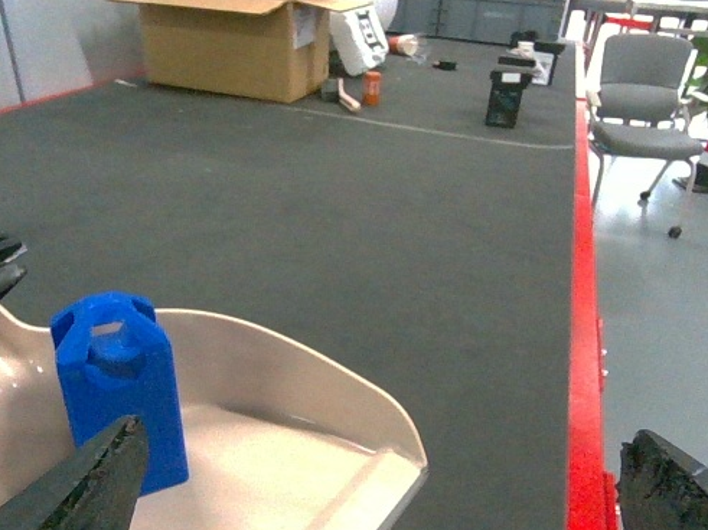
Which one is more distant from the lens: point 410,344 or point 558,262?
point 558,262
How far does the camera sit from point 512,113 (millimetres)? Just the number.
1485
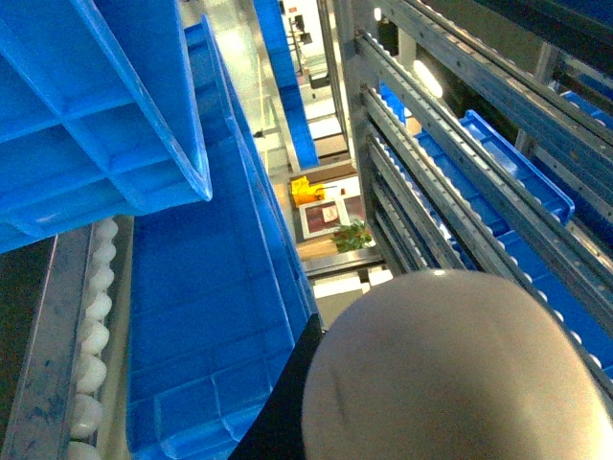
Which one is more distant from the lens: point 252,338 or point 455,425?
point 252,338
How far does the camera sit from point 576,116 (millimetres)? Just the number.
408
